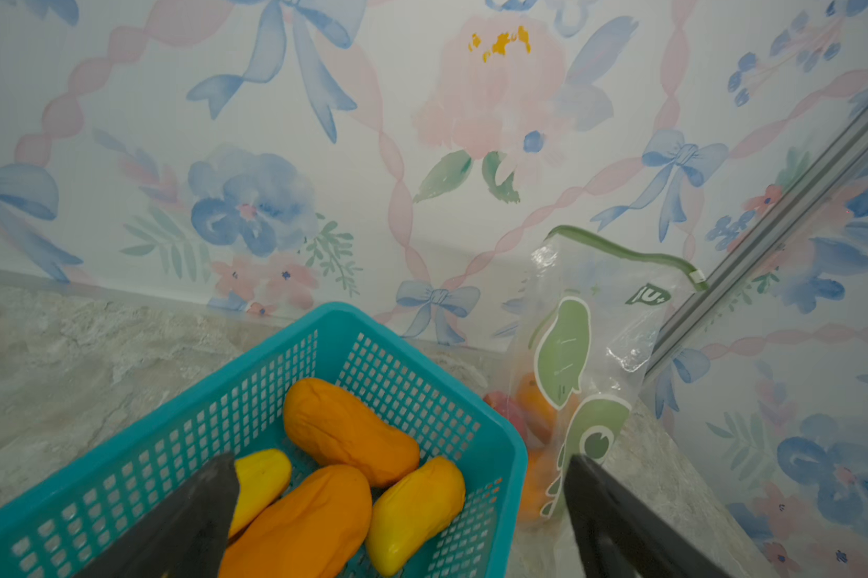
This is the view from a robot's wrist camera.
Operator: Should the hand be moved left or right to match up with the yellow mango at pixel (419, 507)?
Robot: right
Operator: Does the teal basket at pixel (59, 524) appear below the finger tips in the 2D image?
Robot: yes
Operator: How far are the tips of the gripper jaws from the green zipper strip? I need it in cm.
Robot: ~30.9 centimetres
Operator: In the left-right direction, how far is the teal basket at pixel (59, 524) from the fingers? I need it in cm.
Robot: 20.0 centimetres to the left
